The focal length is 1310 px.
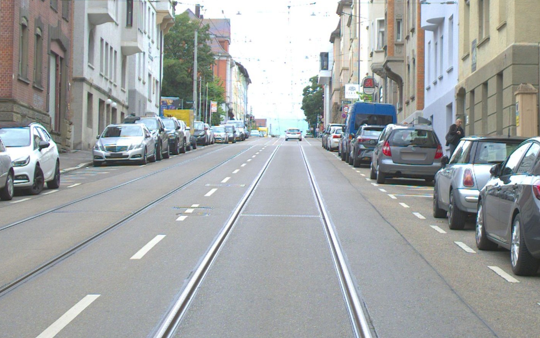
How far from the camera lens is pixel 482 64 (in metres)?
42.4

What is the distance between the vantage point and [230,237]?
17.5 m

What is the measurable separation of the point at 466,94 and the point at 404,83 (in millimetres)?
29105

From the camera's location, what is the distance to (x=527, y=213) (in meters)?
13.6

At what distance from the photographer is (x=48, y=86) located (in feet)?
156

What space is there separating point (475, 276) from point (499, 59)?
25855 millimetres

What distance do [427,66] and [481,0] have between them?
1798 cm

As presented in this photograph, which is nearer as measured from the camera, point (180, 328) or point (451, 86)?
point (180, 328)

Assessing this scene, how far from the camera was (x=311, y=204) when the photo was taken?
2463 centimetres

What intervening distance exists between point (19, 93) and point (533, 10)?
59.0 ft

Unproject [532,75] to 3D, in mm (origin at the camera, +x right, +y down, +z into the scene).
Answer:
(6799, -2401, 33836)

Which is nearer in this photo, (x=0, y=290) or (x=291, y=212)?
(x=0, y=290)

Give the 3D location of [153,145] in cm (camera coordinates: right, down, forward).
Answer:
(-403, -80, 4573)

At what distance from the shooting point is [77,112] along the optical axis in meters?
53.9

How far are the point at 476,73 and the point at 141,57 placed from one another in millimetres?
37478

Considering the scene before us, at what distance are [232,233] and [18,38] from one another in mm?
26937

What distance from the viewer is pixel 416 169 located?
33940 mm

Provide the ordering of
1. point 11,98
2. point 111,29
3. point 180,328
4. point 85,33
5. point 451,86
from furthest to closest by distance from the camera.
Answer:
point 111,29 → point 85,33 → point 451,86 → point 11,98 → point 180,328

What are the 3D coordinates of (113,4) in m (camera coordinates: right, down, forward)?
(-7.10, -7.37, 59.47)

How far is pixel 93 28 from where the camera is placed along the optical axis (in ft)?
192

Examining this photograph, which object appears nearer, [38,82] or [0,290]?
[0,290]

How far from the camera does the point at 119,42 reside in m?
66.2

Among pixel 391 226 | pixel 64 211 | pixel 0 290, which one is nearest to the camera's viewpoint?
pixel 0 290
